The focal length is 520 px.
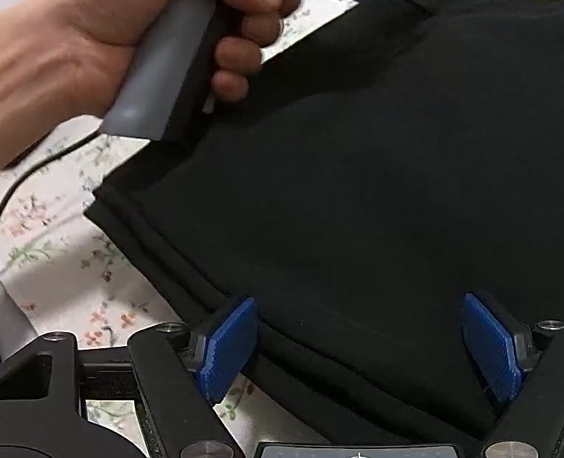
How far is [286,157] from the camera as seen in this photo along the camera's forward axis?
7.64 inches

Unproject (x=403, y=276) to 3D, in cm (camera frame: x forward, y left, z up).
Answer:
(15.3, -3.6, -1.4)

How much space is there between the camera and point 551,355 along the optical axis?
8.0 centimetres

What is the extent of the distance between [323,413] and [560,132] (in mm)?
126

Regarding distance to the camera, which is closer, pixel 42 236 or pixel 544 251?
pixel 544 251

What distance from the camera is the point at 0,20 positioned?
0.190 metres

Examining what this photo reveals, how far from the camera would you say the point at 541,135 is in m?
0.166

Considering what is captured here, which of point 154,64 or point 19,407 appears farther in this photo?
point 154,64

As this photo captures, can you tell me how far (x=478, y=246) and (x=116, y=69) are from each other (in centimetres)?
16.1

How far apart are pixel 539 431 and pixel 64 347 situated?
0.079 meters

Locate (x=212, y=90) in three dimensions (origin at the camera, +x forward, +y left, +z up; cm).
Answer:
(23.2, 3.3, 6.2)

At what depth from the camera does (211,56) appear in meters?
0.218

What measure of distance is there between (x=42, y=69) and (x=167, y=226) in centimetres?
8.7

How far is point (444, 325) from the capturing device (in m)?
0.139

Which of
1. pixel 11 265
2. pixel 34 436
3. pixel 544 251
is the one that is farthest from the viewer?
pixel 11 265

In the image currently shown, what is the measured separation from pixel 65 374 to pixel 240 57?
0.574ft

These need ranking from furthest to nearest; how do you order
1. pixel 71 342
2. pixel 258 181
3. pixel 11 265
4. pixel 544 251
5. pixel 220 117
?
pixel 11 265
pixel 220 117
pixel 258 181
pixel 544 251
pixel 71 342

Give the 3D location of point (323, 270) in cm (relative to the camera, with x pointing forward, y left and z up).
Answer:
(16.2, -1.3, -1.3)

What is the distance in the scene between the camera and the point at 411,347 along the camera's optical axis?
136mm

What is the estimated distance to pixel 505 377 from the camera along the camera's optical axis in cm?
9.4

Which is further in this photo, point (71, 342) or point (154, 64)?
point (154, 64)

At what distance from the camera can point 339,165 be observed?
7.30 inches
